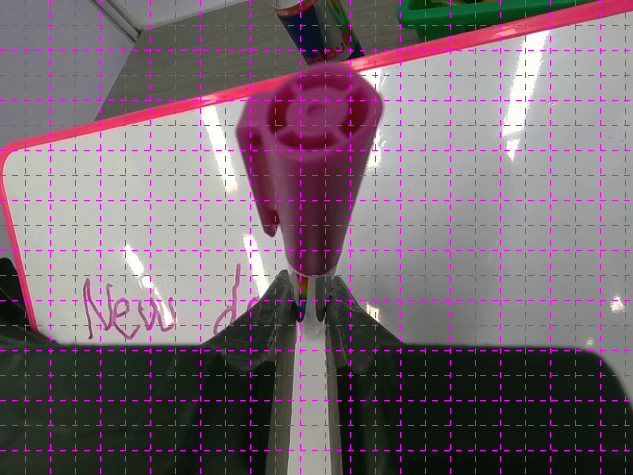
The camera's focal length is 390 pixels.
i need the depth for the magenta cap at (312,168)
45 millimeters.
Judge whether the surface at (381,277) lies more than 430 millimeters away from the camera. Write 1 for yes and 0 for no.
0
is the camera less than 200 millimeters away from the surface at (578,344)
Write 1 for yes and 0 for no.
1
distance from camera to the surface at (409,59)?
155 millimeters.
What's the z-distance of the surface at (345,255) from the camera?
177 millimeters.
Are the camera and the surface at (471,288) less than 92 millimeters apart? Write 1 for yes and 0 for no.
0
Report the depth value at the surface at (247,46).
552 millimeters.
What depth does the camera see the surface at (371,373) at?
40 millimeters.
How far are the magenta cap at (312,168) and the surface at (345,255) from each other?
134 millimeters.
